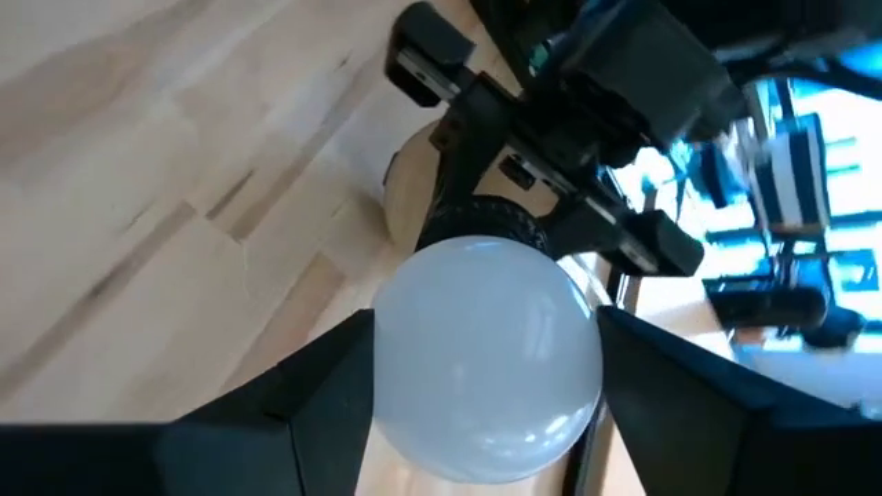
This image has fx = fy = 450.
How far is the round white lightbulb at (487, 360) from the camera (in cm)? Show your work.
Actual size ≈ 4.8 cm
Opposite edges: (374, 360), (601, 360)
Size in pixels = 601 − 374 = 227 px
Distance = focal length × actual size / size in pixels = 450 × 4.8 / 227 = 9.5 cm
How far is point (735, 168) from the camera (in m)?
1.953
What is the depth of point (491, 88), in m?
0.199
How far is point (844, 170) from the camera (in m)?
3.100
